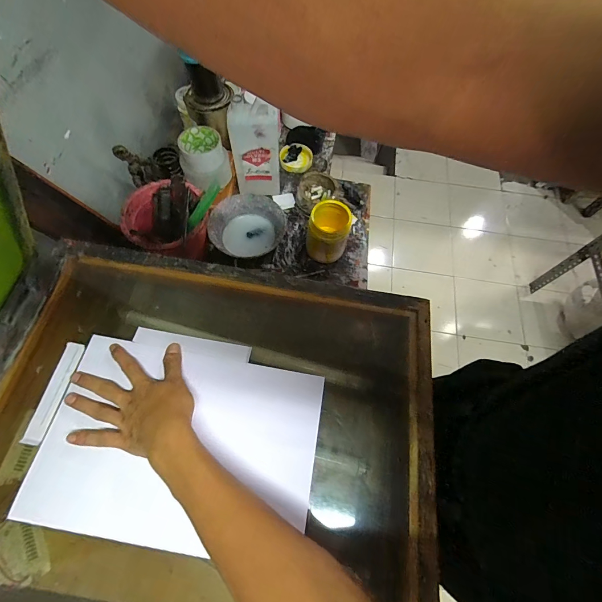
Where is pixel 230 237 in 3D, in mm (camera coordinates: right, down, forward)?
(-149, -137, 679)

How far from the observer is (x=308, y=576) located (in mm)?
256

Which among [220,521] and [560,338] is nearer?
[220,521]

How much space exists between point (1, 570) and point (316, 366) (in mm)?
489

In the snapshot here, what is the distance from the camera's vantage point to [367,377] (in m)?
0.590

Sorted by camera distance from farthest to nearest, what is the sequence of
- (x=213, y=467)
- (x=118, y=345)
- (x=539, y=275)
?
(x=539, y=275) > (x=118, y=345) > (x=213, y=467)

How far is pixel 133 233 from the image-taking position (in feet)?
1.757

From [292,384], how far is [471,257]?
143.7 cm

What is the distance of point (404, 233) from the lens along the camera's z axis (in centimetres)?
154.3

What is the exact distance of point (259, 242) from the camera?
0.676 metres

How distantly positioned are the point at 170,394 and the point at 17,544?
0.323 metres

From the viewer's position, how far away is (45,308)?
461 millimetres

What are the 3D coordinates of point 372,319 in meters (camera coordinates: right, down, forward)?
(0.128, 0.033, 0.584)

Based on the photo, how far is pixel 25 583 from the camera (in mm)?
436

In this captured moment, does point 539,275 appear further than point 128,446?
Yes

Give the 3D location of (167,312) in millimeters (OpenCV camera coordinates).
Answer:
(-255, 21, 613)

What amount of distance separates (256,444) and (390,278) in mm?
1237

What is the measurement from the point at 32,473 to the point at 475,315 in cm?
158.6

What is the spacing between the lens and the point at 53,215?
0.539m

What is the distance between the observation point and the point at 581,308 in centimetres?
136.9

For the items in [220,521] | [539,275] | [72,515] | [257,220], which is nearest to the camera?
[220,521]

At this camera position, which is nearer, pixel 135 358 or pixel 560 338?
pixel 135 358

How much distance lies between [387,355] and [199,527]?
1.300 feet
